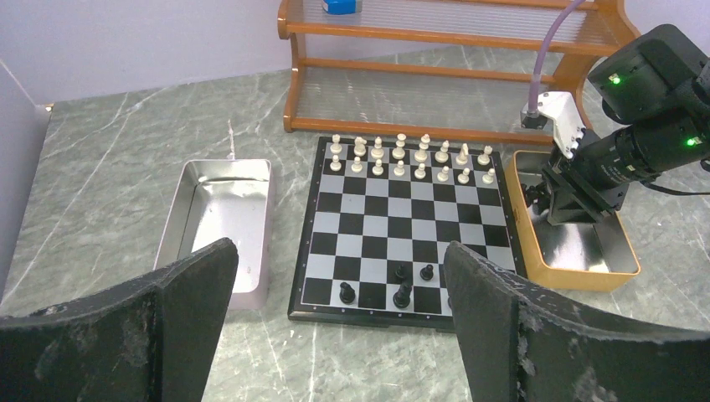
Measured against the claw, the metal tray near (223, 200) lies left.
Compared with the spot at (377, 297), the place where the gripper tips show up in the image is higher.
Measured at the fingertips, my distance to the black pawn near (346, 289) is 10.2 inches.
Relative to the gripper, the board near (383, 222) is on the right.
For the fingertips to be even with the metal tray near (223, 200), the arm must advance 9.5 inches.
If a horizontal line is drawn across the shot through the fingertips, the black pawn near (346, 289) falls below it.
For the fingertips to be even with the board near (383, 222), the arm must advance 7.9 inches.
